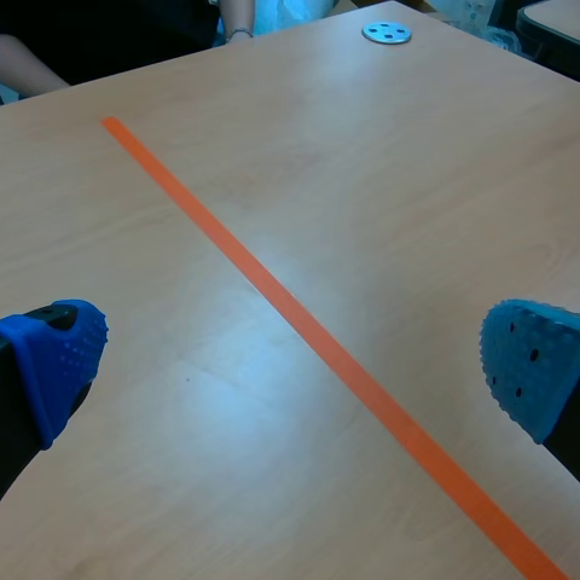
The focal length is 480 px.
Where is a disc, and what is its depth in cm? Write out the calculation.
Pixel: (387, 33)
Edges: (361, 33), (411, 33)
Size in the image = 411 − 361 = 50 px
Actual size ≈ 7.9 cm
Distance = focal length × actual size / size in the image = 480 × 7.9 / 50 = 75.8 cm
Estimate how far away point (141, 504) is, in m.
0.289
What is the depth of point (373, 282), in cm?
40.8
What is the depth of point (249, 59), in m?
0.659
